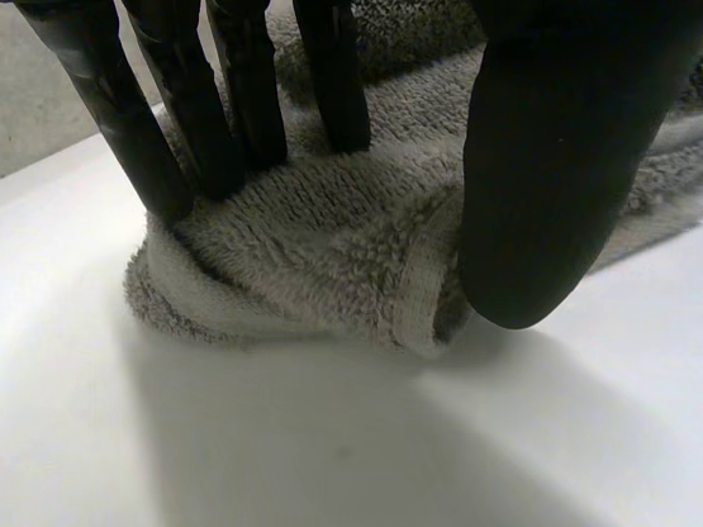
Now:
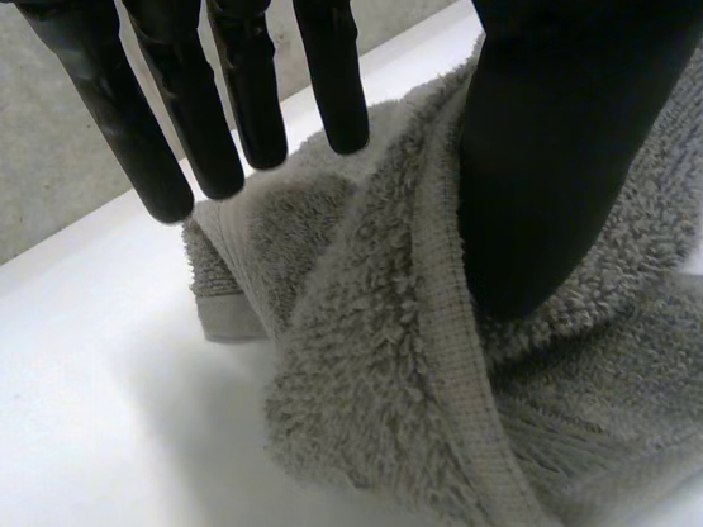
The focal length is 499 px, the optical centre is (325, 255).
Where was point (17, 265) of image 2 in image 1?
[3, 186]
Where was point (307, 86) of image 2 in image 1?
hidden
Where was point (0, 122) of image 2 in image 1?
out of view
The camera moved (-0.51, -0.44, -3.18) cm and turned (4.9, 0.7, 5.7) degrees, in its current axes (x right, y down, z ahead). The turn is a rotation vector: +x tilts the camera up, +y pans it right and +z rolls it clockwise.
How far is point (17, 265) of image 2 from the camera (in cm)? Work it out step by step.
Match in image 1: (3, 186)
Lens distortion: small
With the camera's turn undone = (3, 186) rotated by (-4.9, -0.7, -5.7) degrees = (-7, 261)
Shift in x = -7 − 17 = -24 px
Pixels from centre = -7 − 325 = -332 px
Depth = (focal length × move right − pixels from centre × move ahead) / shift = (499 × (-0.51) − (-332) × (-3.18)) / (-24) = (-254.49 − 1055.76) / (-24) = -1310.25 / (-24) = 54.6 cm
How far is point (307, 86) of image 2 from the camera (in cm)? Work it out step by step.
Match in image 1: hidden, so can't triangulate
Depth ≈ 73.6 cm
